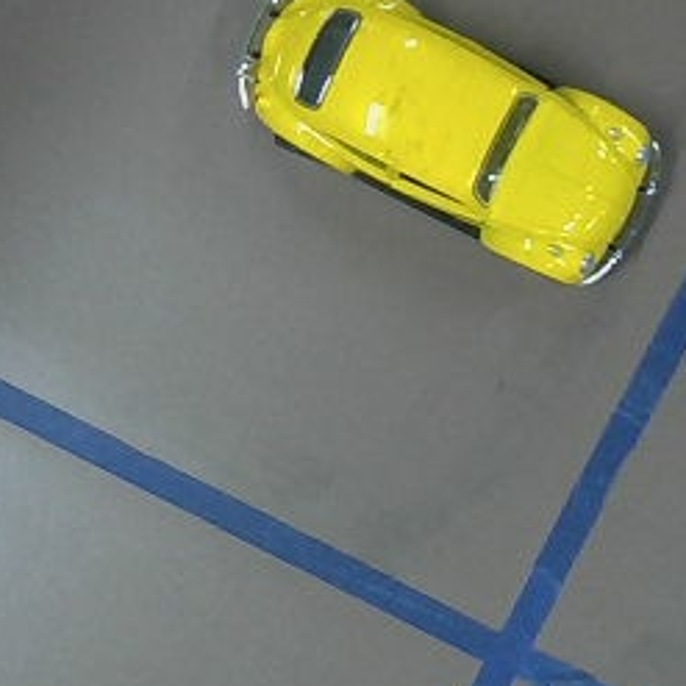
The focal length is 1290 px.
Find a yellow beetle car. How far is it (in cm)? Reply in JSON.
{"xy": [356, 81], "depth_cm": 32.2}
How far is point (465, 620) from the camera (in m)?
0.375
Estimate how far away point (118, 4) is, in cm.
35.6
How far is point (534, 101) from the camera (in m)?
0.327
